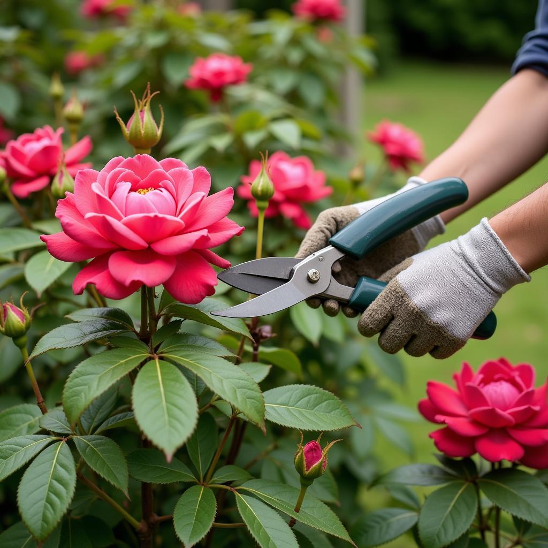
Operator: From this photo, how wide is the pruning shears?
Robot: 6.5 centimetres.
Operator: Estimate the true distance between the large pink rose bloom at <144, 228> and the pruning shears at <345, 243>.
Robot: 20.9 centimetres.
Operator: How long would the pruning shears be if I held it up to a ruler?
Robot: 22.3 centimetres.
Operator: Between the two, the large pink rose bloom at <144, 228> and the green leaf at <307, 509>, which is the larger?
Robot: The large pink rose bloom.
